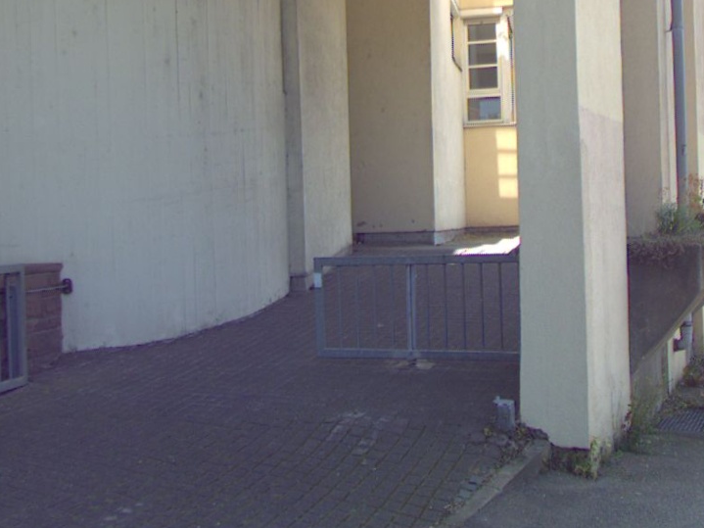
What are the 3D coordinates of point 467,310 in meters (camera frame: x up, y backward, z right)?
(-0.37, -8.20, 0.96)

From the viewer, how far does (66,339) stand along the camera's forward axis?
7.96m

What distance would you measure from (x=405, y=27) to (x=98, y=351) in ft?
23.3

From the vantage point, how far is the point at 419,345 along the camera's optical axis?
22.4 ft

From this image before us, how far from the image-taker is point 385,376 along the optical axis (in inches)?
260

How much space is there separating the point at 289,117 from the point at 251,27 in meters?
1.08

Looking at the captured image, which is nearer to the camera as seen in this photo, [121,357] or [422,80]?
[121,357]

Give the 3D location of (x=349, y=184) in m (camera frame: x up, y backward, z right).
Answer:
(0.93, -11.73, -0.04)

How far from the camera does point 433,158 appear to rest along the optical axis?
13284mm

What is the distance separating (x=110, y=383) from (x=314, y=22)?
4.85 m

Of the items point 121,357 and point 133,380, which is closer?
point 133,380

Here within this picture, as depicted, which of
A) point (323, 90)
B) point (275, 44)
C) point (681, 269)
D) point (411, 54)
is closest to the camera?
point (681, 269)

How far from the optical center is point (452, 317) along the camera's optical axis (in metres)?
8.02

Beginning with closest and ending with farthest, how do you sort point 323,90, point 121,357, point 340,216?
point 121,357
point 323,90
point 340,216

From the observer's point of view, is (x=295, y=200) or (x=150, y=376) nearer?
(x=150, y=376)

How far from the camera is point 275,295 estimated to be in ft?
30.3

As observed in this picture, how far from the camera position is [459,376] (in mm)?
6496

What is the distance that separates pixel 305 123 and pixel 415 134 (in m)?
3.82

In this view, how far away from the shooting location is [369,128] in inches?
528

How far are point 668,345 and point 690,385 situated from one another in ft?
3.86

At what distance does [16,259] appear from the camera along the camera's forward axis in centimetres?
787

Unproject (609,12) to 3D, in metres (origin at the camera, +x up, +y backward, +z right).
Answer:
(1.58, -6.35, 1.68)

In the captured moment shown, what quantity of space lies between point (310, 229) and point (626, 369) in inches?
160
